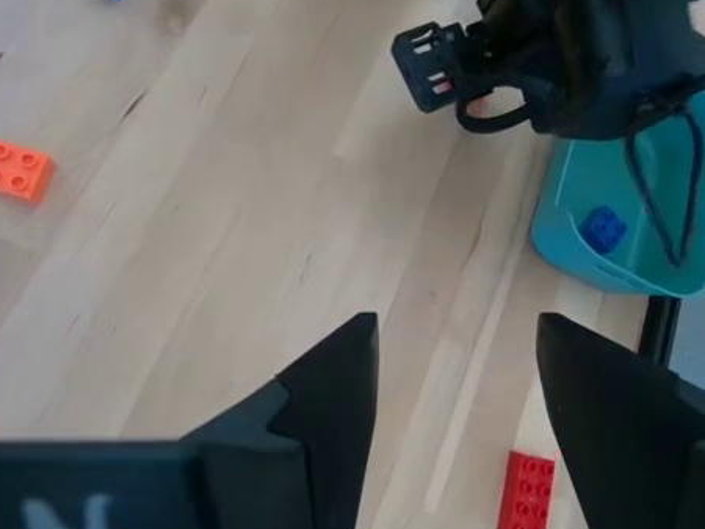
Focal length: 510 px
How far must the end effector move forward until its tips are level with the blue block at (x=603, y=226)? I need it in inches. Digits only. 14
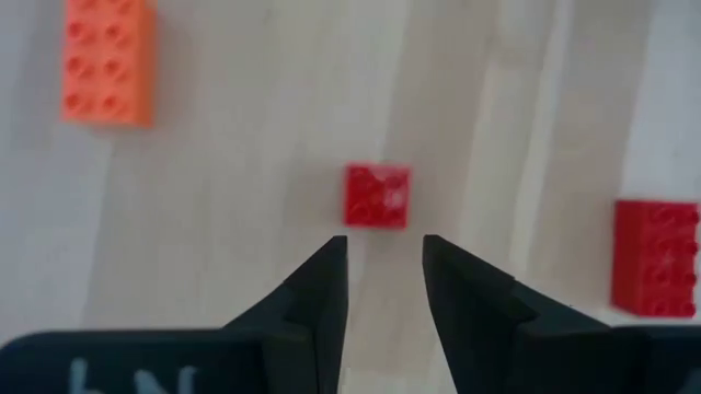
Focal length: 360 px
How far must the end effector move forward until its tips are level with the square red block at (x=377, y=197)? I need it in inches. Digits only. 3
